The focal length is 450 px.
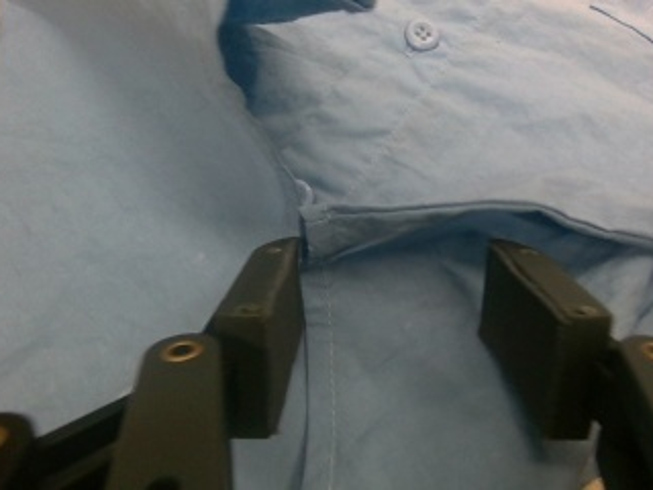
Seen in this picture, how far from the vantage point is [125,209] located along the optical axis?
10.5cm

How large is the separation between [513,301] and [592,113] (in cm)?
7.0

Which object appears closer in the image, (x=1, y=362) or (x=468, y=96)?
(x=1, y=362)

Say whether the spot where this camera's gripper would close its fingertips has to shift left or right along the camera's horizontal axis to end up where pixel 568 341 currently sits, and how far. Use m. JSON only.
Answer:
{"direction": "right", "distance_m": 0.020}

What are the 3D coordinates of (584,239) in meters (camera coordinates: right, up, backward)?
(0.059, 0.001, -0.098)

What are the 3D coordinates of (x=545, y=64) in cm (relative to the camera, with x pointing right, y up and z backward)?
(6.4, 5.2, -12.4)

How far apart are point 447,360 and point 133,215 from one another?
7.7 cm

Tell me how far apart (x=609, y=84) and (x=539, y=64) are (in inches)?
0.80

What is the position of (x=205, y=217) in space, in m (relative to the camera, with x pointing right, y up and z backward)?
(-0.028, 0.006, -0.105)

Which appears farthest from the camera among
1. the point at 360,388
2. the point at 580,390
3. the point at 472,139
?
the point at 472,139

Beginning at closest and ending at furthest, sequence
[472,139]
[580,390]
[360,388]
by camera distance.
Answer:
1. [580,390]
2. [360,388]
3. [472,139]

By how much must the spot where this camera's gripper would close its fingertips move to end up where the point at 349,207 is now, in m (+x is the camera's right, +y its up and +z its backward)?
(-0.011, 0.014, 0.017)

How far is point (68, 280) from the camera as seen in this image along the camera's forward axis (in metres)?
0.099

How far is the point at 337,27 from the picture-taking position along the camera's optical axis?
12.7 centimetres

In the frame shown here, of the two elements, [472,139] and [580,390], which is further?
[472,139]

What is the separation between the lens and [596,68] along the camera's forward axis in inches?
4.86

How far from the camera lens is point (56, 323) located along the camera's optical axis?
96mm

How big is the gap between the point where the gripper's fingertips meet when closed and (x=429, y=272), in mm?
16

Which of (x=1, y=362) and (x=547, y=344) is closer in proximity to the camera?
(x=547, y=344)

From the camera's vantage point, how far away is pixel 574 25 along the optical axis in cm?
12.9

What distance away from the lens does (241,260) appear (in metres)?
0.100

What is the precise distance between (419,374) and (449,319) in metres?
0.013

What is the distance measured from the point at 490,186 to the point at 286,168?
4.8 cm

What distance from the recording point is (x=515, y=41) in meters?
0.128

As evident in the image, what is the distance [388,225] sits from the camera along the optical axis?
9.4cm

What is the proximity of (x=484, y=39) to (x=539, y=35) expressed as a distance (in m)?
0.018

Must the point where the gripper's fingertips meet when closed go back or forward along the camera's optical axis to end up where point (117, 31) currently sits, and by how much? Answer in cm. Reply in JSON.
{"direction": "forward", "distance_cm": 2.5}
